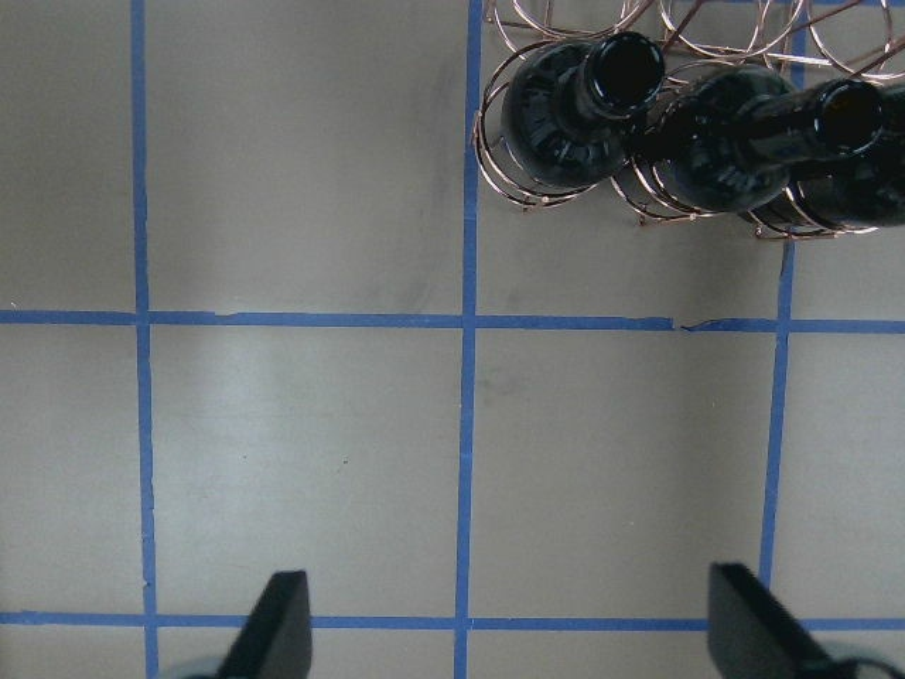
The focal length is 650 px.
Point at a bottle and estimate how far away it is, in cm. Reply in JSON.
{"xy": [617, 74], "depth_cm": 23.0}
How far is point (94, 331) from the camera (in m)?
0.49
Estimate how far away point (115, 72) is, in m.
0.47
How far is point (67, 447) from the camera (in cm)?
49.8
